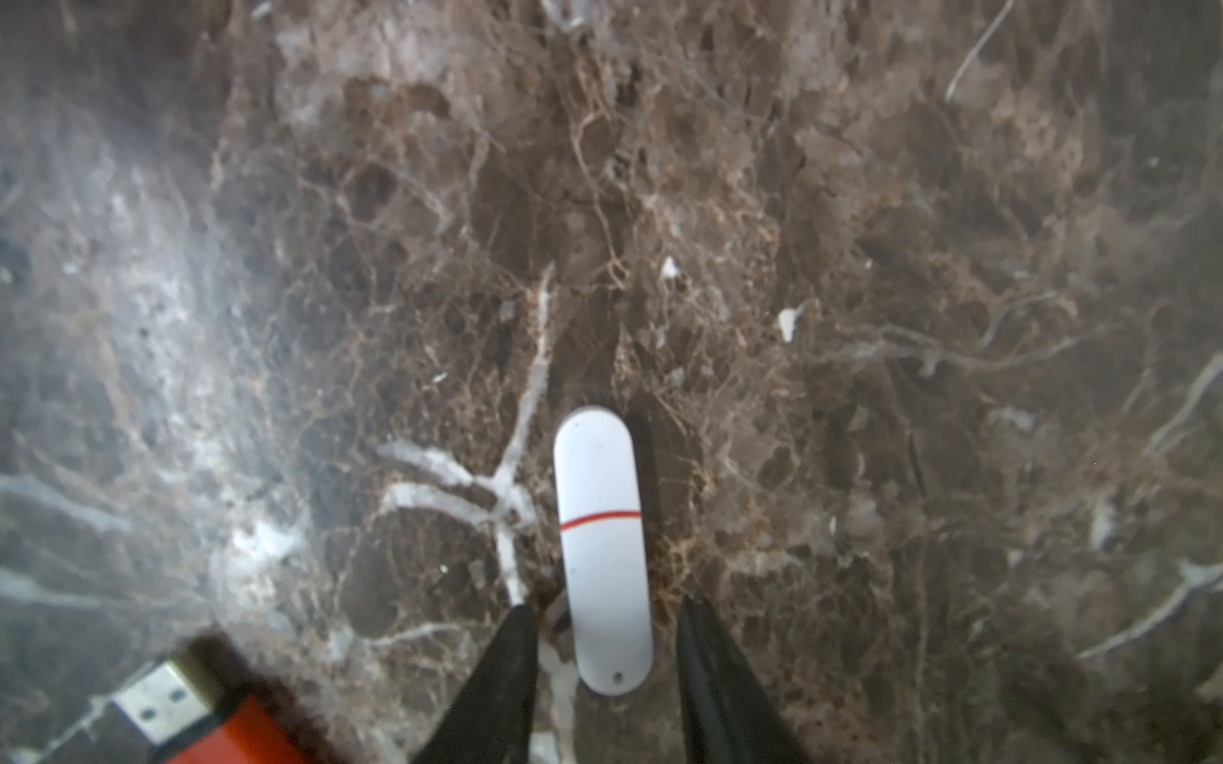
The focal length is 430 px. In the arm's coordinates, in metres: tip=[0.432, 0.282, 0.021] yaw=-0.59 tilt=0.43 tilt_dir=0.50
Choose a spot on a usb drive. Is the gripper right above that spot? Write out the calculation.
Usb drive: pixel (201, 725)
Where the gripper would land: (613, 623)
Offset right in the image: about -0.081 m
Offset up in the image: about -0.011 m
Image right, in the arm's axes = (cos(yaw), sin(yaw)) = (cos(-0.59), sin(-0.59)) = (0.831, -0.556)
Image up, in the arm's axes = (-sin(yaw), cos(yaw)) = (0.556, 0.831)
Move = offset right * image right + offset up * image up = -0.081 * (0.831, -0.556) + (-0.011) * (0.556, 0.831) = (-0.073, 0.036) m
Target = tip + move = (0.432, 0.282) + (-0.073, 0.036) = (0.359, 0.318) m
Distance to move = sqrt((-0.073)^2 + 0.036^2) = 0.081 m
Lined up (within 0.02 m)? 0.081 >= 0.02, so no
